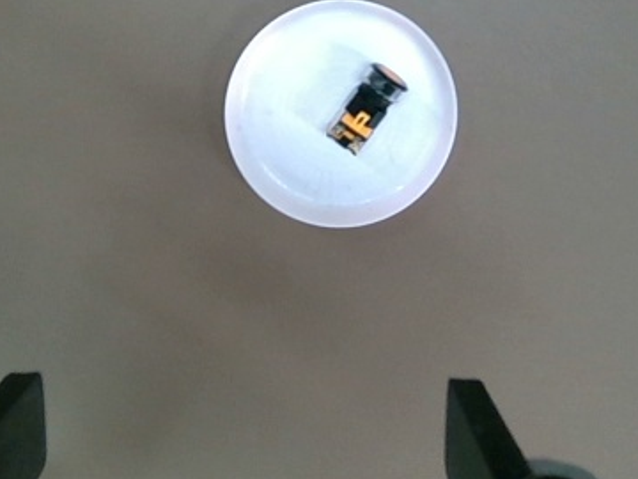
> Gripper needs to go left or right to reach the white plate located at (302, 66)? Answer in JSON.
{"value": "right"}
> What's the remaining forward stroke to the white plate located at (302, 66) in m? Answer in JSON.
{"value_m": 0.403}
> Determine, in the wrist camera frame, whether the TCP must shift up or down to point straight at the white plate located at (302, 66). Answer in JSON.
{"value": "up"}
